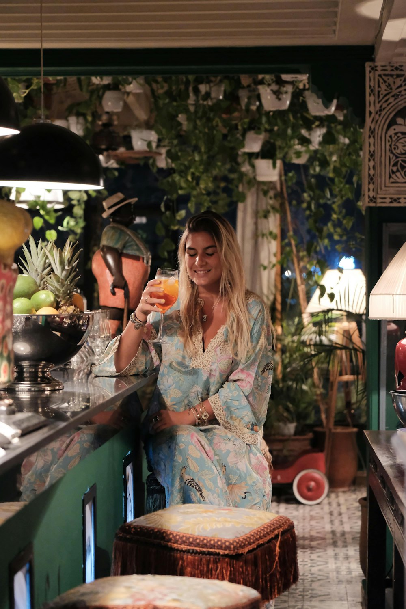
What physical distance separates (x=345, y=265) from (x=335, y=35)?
149 inches

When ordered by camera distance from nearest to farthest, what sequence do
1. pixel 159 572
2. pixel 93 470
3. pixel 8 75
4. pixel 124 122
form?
pixel 159 572
pixel 93 470
pixel 8 75
pixel 124 122

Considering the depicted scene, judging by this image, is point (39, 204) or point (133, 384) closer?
point (133, 384)

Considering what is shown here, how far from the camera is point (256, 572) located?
1.80 m

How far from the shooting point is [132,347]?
2895 mm

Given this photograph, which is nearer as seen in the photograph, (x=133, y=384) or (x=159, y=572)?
(x=159, y=572)

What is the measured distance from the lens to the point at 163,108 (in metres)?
5.11

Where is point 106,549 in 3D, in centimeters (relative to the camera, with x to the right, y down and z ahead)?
(-37, 93, 280)

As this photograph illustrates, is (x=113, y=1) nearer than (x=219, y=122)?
Yes

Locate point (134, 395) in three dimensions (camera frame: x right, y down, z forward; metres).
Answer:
(-0.29, 0.38, 3.08)

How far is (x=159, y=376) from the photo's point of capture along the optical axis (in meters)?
3.07

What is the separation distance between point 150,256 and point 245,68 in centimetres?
131

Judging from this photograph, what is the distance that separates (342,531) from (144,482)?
1860 millimetres

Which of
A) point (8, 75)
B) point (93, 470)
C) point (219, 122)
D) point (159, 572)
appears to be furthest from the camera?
point (219, 122)

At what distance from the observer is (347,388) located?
21.4 ft

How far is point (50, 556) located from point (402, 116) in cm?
259

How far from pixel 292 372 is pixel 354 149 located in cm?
201

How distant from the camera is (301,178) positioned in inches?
300

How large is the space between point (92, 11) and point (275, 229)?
4459 mm

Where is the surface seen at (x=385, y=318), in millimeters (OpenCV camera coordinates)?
(711, 54, 2852)

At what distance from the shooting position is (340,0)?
117 inches

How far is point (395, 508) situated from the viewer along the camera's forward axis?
206 cm

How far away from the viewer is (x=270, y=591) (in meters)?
1.88
